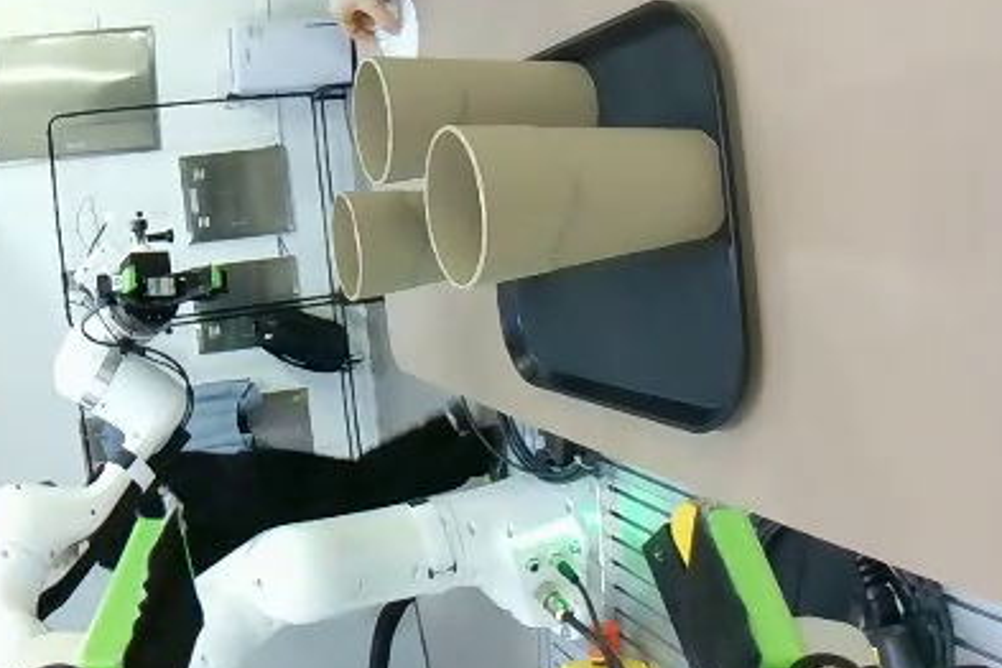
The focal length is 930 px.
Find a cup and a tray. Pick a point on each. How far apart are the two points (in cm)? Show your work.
Cup: pixel (406, 98), depth ≈ 57.1 cm
Tray: pixel (646, 330), depth ≈ 61.4 cm
Difference in the image plane ≈ 21.8 cm
Depth difference = 61.4 − 57.1 = 4.3 cm
Distance = √(difference in the image plane² + depth difference²) = √(21.8² + 4.3²) = 22.2 cm
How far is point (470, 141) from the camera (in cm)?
45.3
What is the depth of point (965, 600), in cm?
51.1
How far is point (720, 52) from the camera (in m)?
0.499
